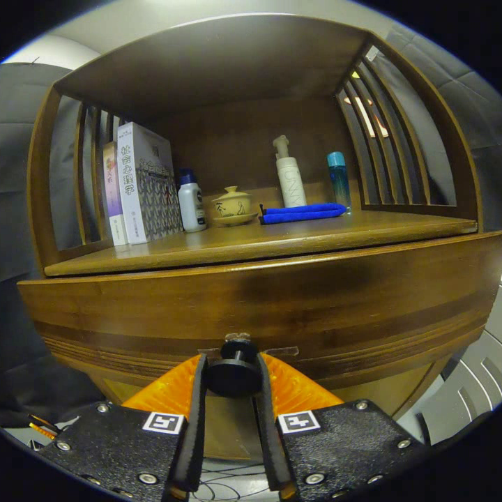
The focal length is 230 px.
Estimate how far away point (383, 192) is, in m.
0.355
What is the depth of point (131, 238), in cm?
36.0
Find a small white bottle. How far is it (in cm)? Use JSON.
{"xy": [192, 202], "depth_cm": 40.7}
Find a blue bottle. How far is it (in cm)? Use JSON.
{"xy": [338, 178], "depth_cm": 38.4}
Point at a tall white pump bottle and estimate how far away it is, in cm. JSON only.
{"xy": [290, 174], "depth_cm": 40.8}
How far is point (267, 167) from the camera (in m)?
0.490
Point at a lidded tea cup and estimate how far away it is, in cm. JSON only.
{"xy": [231, 204], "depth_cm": 40.2}
